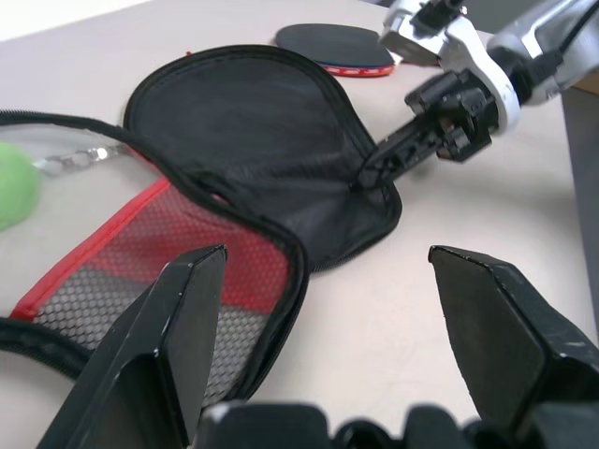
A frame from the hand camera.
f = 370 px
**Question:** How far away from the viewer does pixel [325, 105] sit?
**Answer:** 36.5 centimetres.

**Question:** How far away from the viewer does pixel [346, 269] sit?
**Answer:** 23.2 centimetres.

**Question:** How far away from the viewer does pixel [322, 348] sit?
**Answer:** 19.2 centimetres.

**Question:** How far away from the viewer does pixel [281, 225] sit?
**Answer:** 24.0 centimetres.

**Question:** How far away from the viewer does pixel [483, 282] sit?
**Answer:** 7.7 centimetres.

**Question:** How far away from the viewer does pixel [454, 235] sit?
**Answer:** 26.2 centimetres.

